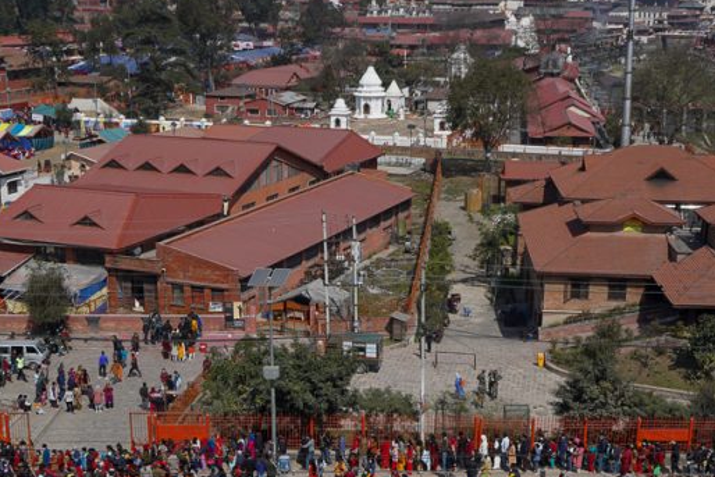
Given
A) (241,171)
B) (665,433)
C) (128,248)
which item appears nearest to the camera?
(665,433)

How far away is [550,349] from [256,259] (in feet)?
39.1

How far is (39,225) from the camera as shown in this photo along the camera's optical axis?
4495cm

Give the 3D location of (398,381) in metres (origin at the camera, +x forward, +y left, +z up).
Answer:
(33.86, -1.32, -4.63)

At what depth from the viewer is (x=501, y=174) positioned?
64.5m

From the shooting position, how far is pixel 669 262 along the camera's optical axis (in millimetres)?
39044

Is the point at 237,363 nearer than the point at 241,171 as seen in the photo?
Yes

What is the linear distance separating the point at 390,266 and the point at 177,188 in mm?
11344

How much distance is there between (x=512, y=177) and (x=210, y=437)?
3417 centimetres

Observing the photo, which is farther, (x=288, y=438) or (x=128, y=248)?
(x=128, y=248)

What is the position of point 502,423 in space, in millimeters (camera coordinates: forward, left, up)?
(28571, -3953, -5037)

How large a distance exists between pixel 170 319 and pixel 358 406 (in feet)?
39.4

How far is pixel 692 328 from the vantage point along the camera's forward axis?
35.5 metres

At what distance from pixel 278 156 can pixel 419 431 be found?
30294 millimetres

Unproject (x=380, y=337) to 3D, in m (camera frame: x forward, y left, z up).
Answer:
(35.67, -0.77, -3.35)

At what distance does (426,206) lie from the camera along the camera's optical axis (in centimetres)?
6002

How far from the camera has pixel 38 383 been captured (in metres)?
32.2

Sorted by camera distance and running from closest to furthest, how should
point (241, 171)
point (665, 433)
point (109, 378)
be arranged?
point (665, 433)
point (109, 378)
point (241, 171)

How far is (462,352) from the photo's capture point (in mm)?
36659

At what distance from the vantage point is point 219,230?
44.5 meters

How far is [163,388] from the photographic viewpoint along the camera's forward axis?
3181 centimetres

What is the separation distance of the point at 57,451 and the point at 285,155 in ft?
106

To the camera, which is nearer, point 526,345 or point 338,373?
point 338,373
